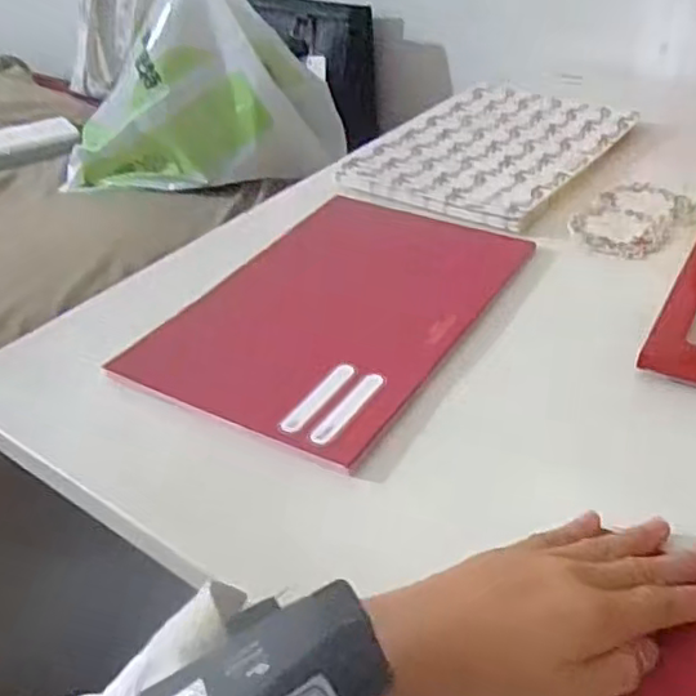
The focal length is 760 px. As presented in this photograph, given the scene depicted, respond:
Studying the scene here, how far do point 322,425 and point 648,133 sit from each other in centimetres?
47.0

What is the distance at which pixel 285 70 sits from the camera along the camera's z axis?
2.830 ft

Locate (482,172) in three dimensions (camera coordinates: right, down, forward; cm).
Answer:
(11.5, -14.8, 64.5)

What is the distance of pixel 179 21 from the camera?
32.24 inches

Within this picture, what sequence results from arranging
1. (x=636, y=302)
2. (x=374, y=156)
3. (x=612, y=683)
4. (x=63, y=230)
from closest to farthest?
(x=612, y=683), (x=636, y=302), (x=374, y=156), (x=63, y=230)

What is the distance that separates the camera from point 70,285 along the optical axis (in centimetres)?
75.4

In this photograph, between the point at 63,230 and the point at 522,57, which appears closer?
the point at 63,230

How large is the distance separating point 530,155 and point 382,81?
43.3cm

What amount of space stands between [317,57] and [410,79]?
0.413 ft

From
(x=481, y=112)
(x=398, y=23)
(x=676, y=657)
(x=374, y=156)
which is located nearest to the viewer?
(x=676, y=657)

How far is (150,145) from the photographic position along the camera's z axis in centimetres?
87.9

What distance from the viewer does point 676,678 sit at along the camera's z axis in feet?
0.967

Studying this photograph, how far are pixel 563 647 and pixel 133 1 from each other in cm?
118.6

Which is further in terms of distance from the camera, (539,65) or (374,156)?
(539,65)

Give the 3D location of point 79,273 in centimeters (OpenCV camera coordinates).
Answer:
(-26.3, -7.2, 76.5)

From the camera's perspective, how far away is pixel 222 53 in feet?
2.694

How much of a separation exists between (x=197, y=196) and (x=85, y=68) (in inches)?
19.46

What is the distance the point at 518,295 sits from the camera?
507mm

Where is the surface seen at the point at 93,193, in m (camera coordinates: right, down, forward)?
(-0.300, -0.182, 0.928)

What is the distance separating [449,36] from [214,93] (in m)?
0.343

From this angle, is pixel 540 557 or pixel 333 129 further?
pixel 333 129

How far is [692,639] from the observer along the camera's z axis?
30.4 cm

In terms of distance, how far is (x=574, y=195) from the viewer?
0.615 metres
